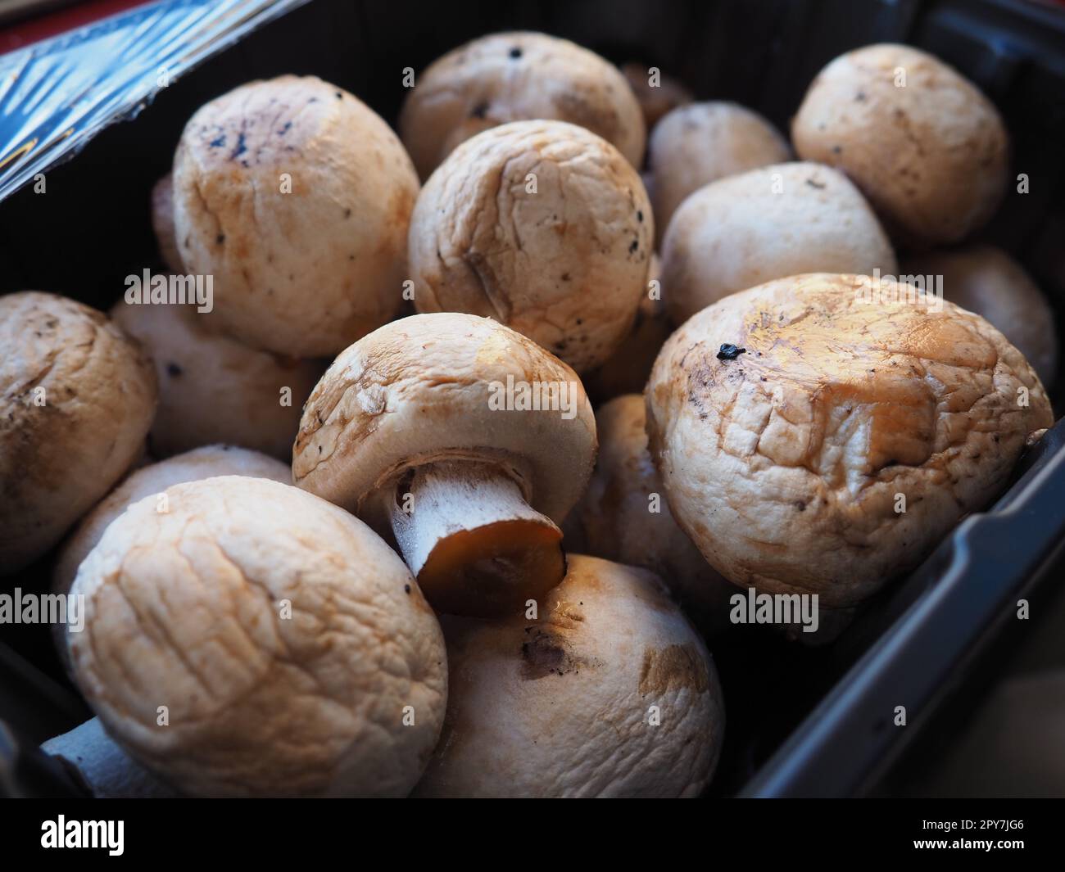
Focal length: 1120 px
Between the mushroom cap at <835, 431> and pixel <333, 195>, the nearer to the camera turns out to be the mushroom cap at <835, 431>.
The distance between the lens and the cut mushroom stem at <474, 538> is 144 millimetres.
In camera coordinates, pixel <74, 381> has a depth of 168 millimetres.
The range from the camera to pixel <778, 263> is 189 millimetres.
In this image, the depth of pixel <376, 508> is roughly 157 millimetres.
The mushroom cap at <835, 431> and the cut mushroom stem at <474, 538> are 49 millimetres apart.
